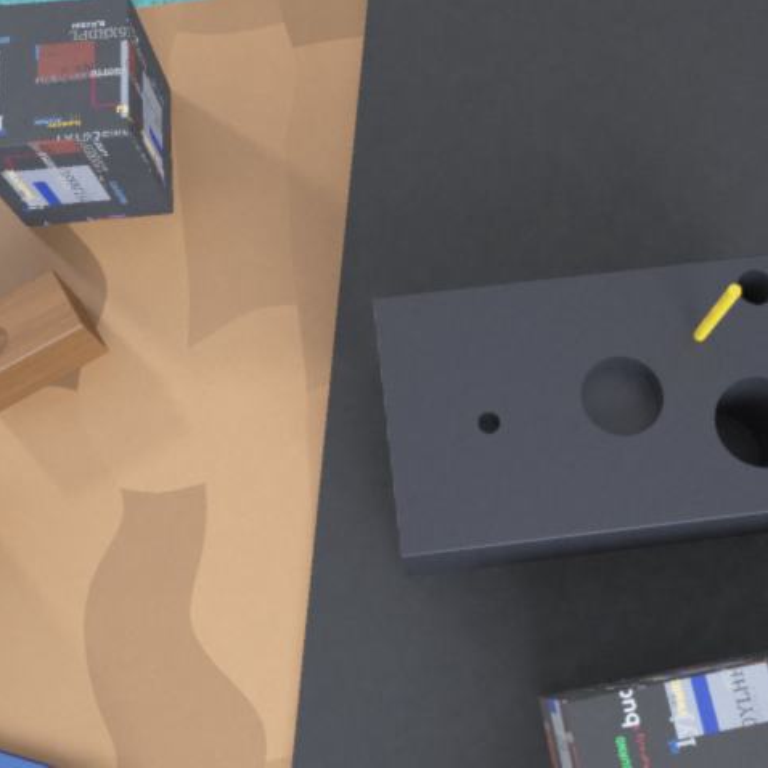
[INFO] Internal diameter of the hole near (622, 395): 1.3 in
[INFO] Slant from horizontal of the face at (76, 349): 90 deg
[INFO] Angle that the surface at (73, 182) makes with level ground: 90 deg
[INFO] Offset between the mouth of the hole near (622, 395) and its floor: 0.5 in
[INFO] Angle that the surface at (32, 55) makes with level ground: 0 deg
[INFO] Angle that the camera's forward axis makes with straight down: 17 deg
